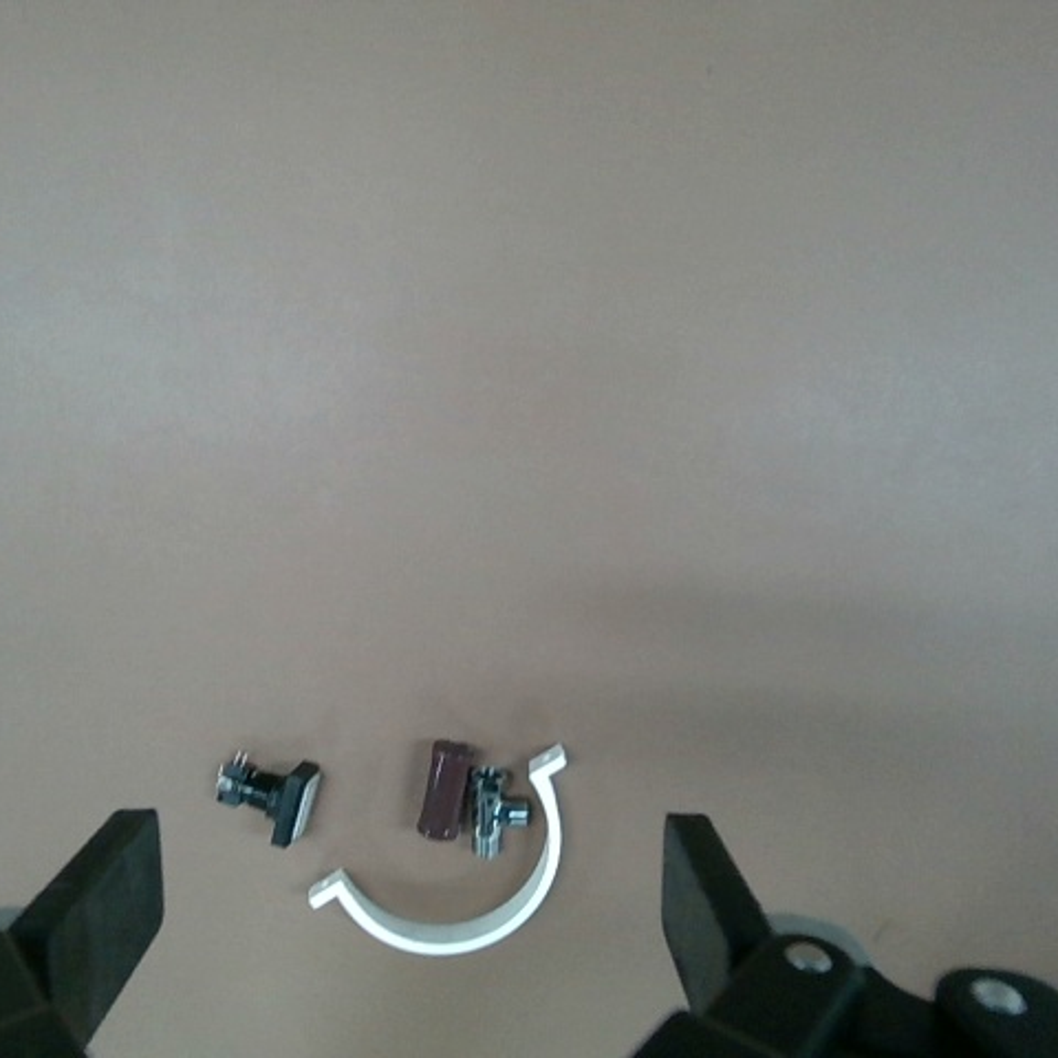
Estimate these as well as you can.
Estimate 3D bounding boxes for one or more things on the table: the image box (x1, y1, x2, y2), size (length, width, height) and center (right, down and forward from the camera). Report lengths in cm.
- black metal bolt: [216, 752, 322, 846]; [6.6, 4.9, 3.1]; [-17.6, 17.9, 55.8] cm
- metal connector fitting: [469, 767, 531, 860]; [5.9, 3.7, 1.9]; [-2.0, 19.1, 57.9] cm

